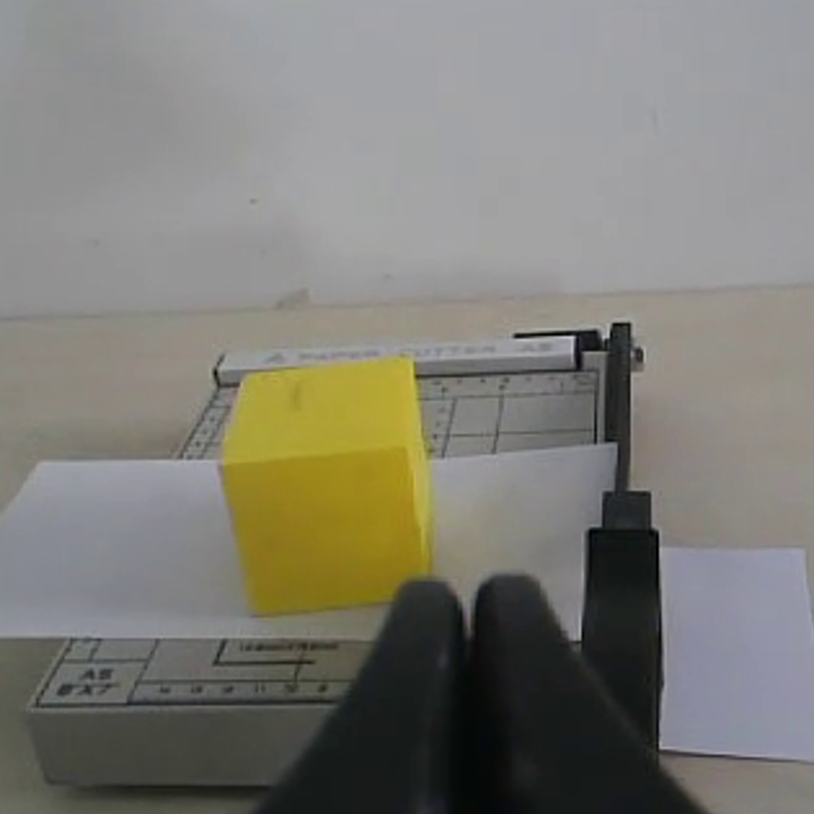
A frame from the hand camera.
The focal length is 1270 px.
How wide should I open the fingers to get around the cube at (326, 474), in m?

0.062 metres

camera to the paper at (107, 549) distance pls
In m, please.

0.463 metres

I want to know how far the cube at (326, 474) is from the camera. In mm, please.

392 millimetres

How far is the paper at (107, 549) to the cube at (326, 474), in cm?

11.9 centimetres

